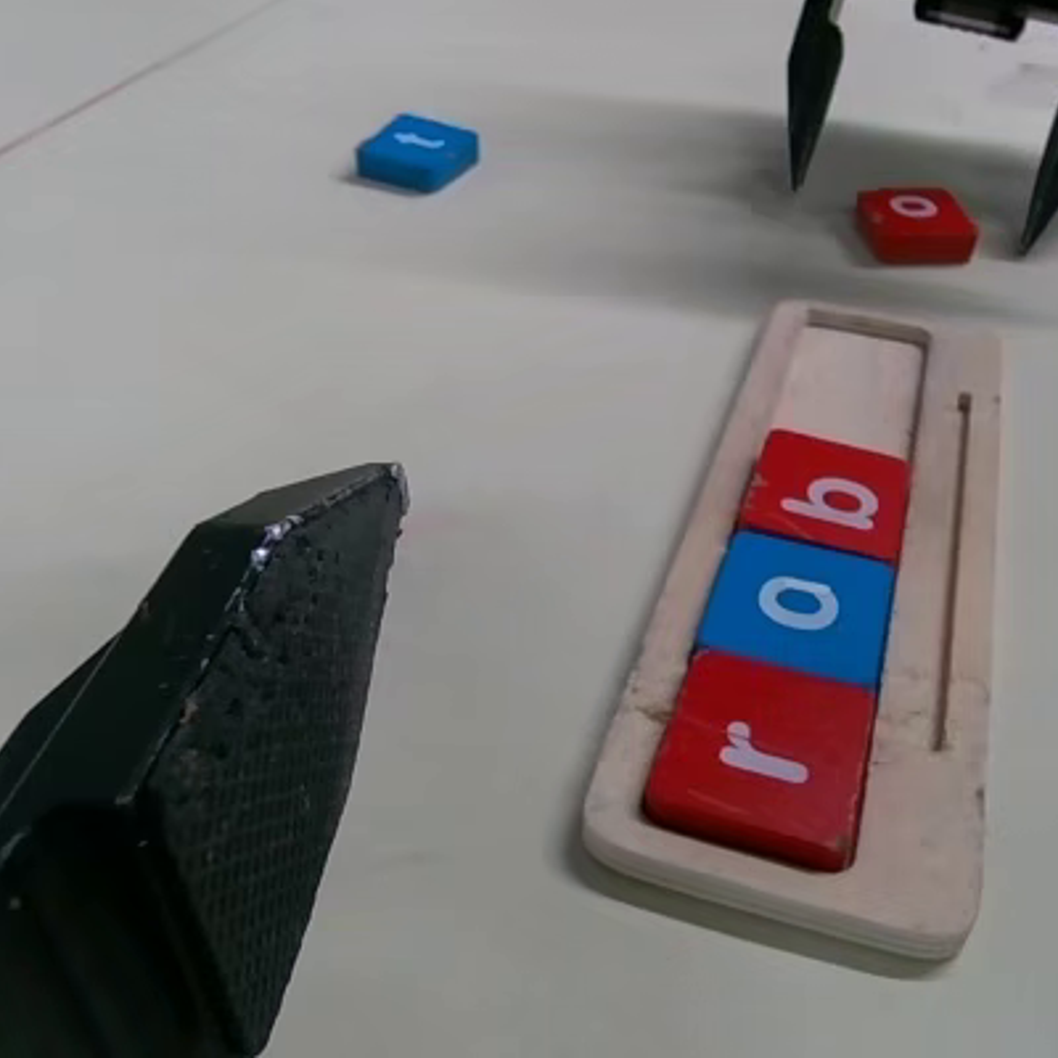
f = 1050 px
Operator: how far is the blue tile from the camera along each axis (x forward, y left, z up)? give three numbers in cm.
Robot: (18.9, -2.3, -3.3)
